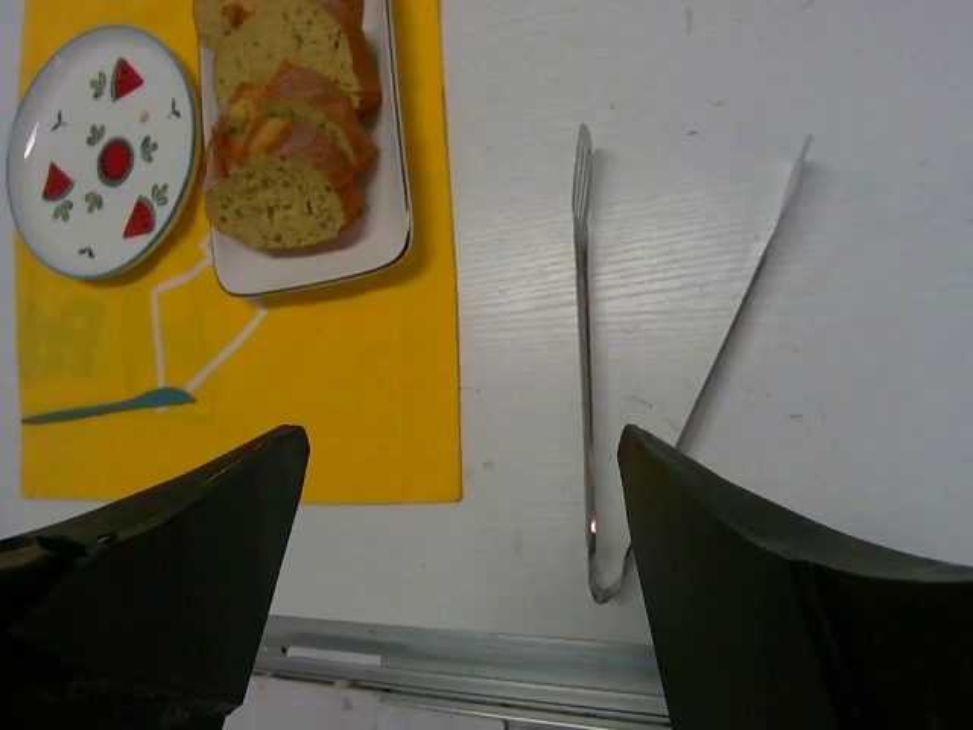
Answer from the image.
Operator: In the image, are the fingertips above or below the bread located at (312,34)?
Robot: Below
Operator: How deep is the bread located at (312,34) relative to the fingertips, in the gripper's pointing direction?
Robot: ~31.3 centimetres
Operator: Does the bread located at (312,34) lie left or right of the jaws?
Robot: Left
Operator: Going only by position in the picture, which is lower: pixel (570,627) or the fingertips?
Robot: Pixel (570,627)
